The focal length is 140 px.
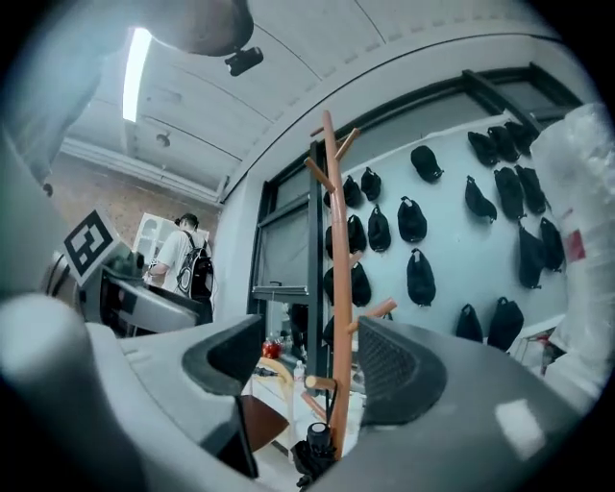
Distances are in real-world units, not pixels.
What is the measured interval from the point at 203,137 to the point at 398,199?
2.382 meters

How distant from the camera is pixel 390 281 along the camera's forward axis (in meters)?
0.718

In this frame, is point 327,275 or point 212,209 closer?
point 327,275

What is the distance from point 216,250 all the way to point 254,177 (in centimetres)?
123.9

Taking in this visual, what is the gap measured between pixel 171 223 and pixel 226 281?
129.9 centimetres

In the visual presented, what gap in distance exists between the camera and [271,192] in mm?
2025

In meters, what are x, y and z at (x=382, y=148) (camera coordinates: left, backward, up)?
(-0.615, -0.972, 0.792)

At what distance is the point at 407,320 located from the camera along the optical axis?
601mm

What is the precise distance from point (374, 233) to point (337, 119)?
1.197 metres

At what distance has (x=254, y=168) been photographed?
5.778 feet

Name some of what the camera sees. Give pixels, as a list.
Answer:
- person [178, 263]

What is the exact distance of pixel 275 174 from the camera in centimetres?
187.3

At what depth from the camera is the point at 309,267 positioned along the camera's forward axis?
994mm

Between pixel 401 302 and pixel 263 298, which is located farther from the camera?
pixel 263 298

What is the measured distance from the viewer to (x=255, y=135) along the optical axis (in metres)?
1.555

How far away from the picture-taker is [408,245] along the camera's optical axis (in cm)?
69.1

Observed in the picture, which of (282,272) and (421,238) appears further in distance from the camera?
(282,272)

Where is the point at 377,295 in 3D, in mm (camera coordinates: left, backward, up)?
(-393, -747, -276)
